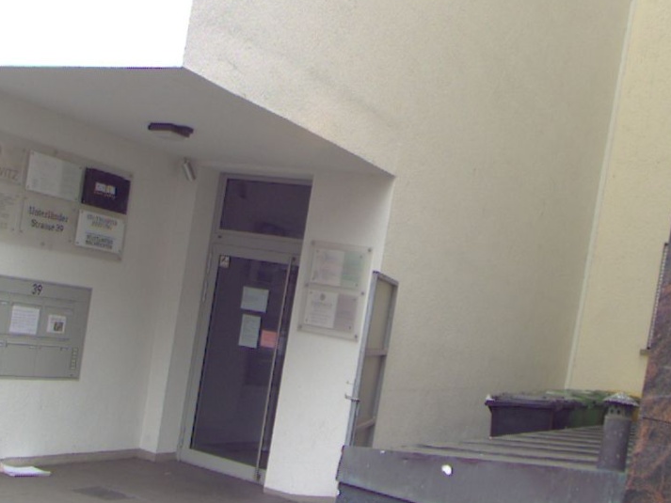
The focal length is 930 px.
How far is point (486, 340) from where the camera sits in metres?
10.8

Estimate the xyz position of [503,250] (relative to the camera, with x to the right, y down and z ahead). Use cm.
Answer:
(192, 1, 1088)

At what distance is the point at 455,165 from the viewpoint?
9.27 m

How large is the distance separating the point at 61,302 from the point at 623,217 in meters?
9.27

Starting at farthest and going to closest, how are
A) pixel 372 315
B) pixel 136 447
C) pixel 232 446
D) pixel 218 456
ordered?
pixel 232 446 → pixel 218 456 → pixel 136 447 → pixel 372 315

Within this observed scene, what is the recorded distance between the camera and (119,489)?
7437 millimetres

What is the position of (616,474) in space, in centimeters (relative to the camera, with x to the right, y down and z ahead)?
(126, 96, 418)

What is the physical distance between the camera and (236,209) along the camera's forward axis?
983 centimetres

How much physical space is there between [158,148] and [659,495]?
5.88 metres

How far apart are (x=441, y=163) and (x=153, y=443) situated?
384cm

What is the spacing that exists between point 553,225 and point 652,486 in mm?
8928

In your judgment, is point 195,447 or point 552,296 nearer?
point 195,447

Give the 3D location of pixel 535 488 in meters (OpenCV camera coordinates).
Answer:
(0.91, 1.04, 4.21)

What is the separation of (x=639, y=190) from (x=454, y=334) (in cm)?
575

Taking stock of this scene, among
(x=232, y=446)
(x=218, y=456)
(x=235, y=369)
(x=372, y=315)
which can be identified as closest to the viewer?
(x=372, y=315)

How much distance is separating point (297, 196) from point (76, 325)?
10.9ft

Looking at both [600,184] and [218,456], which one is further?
[600,184]

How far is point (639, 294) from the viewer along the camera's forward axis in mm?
14055

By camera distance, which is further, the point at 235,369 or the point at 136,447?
the point at 235,369

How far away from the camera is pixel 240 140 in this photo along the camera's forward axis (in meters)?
7.58

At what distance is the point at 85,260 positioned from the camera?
8.15 meters

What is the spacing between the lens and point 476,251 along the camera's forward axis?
1010 cm

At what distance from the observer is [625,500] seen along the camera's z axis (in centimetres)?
406
